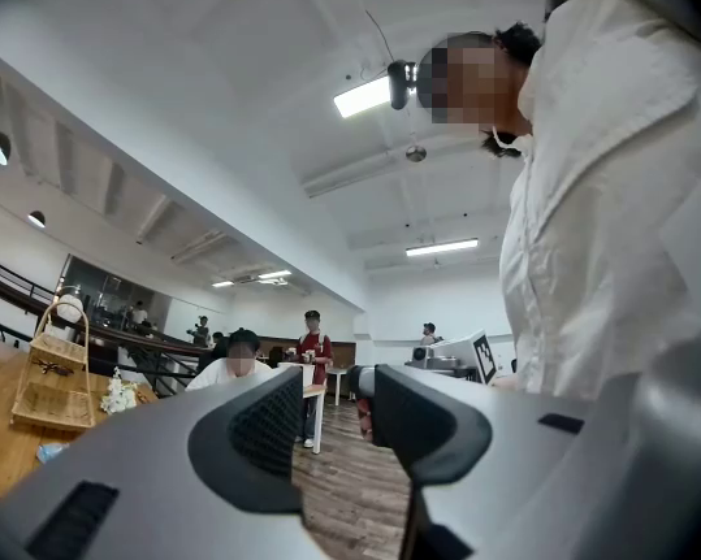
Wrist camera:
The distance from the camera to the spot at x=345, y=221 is 345 centimeters.
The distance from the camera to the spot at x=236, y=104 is 156 centimeters.
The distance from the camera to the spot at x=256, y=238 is 192 centimeters.
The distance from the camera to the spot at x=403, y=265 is 432 centimeters.
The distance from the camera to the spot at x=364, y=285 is 448 centimeters.
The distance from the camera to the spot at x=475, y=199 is 273 centimeters.
